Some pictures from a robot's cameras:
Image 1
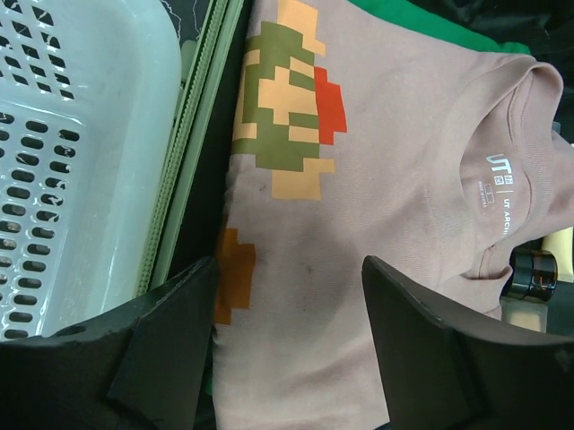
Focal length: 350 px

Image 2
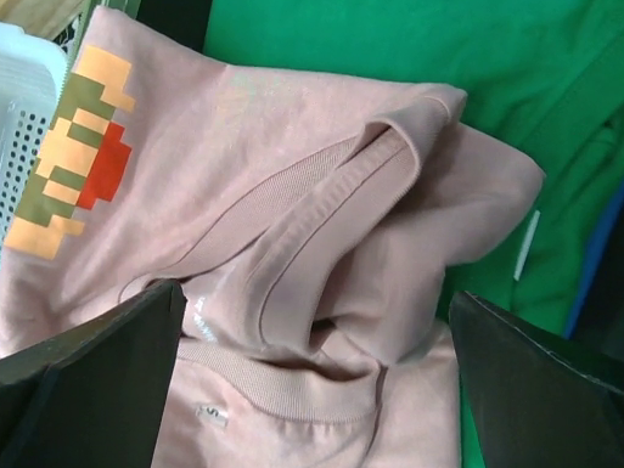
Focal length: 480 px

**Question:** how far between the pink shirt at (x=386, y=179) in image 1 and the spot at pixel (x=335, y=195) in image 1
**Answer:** 32 mm

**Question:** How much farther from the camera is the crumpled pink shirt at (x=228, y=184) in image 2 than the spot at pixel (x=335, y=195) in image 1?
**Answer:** 55 mm

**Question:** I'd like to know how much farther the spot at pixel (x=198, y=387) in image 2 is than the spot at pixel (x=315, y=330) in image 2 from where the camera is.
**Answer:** 38 mm

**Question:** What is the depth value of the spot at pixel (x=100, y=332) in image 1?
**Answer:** 69 mm

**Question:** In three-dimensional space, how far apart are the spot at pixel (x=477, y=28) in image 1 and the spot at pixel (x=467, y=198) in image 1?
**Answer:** 196 mm

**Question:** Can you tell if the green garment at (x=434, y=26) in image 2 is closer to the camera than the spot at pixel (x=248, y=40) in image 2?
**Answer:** Yes

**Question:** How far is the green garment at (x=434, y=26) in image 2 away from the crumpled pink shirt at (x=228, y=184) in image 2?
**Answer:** 114 mm

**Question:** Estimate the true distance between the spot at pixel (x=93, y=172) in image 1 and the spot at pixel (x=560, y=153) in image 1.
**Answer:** 279 mm

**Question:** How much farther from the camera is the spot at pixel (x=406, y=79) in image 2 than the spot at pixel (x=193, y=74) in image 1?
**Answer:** 84 mm

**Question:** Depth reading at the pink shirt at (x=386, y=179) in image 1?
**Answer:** 172 mm

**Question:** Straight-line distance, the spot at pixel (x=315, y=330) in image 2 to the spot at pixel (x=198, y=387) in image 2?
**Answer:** 75 mm

